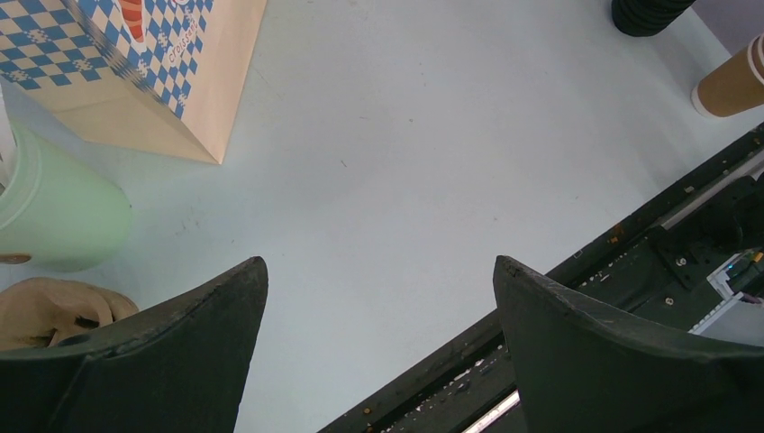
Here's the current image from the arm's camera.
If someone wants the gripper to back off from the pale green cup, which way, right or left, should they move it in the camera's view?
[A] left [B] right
B
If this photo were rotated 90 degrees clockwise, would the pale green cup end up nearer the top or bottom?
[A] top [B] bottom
A
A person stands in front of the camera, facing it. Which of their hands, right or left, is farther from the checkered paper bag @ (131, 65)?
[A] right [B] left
B
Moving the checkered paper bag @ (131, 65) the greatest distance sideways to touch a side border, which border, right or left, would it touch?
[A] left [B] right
B
